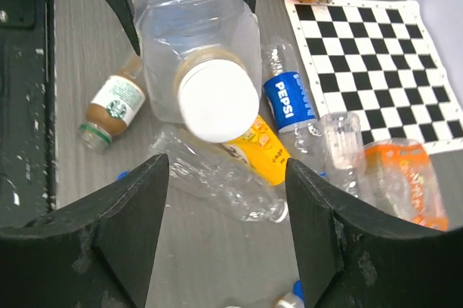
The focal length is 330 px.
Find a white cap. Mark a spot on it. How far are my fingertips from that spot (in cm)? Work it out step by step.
Where the fingertips would meet: at (224, 164), depth ≈ 14.9 cm
White cap: at (217, 90), depth ≈ 16.1 cm
Forward = object depth - fingertip depth = 16.1 - 14.9 = 1.2 cm
Right of the fingertips ≈ -0.4 cm
Down from the fingertips ≈ -3.5 cm
Distance = √(forward² + right² + down²) = √(1.2² + (-0.4)² + (-3.5)²) = 3.7 cm
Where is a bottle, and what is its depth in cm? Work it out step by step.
Position in the image: (119, 98)
Edge pixels: (99, 91), (134, 116)
Apparent size = √((134 - 99)² + (116 - 91)²) = 43 px
True size ≈ 5.1 cm
Depth = focal length × true size / apparent size = 330 × 5.1 / 43 = 39.1 cm
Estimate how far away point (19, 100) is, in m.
0.41
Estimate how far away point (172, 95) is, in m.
0.19
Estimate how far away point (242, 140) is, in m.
0.42
